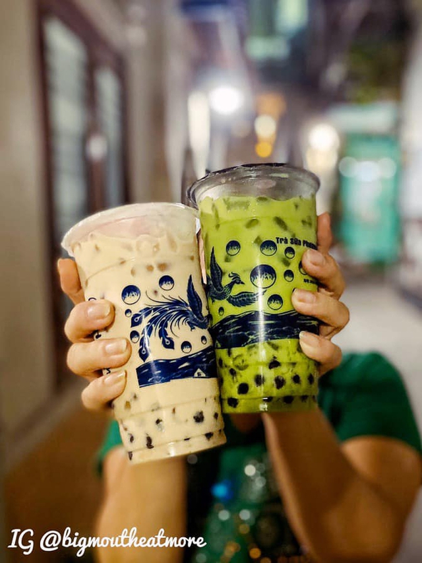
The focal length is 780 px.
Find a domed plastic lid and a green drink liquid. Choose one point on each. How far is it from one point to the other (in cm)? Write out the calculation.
Domed plastic lid: pixel (132, 222), depth ≈ 57.1 cm
Green drink liquid: pixel (260, 300), depth ≈ 55.5 cm
Offset across the image ≈ 10.9 cm
Depth offset = 57.1 − 55.5 = 1.6 cm
Straight-line distance = √(offset across the image² + depth offset²) = √(10.9² + 1.6²) = 11.0 cm
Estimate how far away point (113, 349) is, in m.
0.55
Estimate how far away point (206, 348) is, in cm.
56.3
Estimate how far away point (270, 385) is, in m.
0.56
